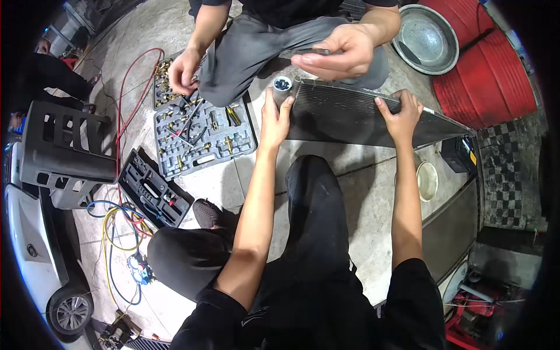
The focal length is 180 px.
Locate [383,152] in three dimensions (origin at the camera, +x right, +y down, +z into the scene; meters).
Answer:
(0.520, -0.122, 0.785)

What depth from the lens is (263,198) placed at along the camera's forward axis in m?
0.365

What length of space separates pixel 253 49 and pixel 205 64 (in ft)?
0.500

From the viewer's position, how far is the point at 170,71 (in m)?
0.290

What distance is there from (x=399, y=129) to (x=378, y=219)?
0.594 meters

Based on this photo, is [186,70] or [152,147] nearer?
[186,70]

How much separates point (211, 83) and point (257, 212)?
0.361 m

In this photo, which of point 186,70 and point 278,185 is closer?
point 186,70

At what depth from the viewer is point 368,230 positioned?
2.494ft

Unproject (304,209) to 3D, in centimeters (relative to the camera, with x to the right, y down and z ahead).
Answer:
(6.4, 8.6, 46.5)

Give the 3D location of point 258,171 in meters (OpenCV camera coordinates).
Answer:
(-0.044, -0.010, 0.372)

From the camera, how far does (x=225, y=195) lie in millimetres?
721

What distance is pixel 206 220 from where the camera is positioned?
649 millimetres

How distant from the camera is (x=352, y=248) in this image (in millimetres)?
752

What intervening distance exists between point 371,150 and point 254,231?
68.9cm

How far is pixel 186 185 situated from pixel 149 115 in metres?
0.454

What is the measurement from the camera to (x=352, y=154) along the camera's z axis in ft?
2.509

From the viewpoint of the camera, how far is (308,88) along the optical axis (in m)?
0.312

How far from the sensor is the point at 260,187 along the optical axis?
368 millimetres

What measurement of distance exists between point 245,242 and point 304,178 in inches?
9.86
